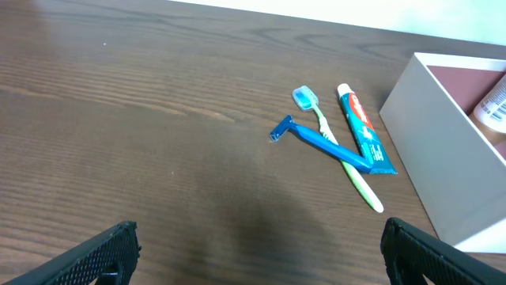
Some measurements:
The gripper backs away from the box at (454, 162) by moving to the left.
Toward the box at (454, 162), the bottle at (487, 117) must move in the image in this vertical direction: down.
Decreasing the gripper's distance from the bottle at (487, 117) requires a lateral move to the right.
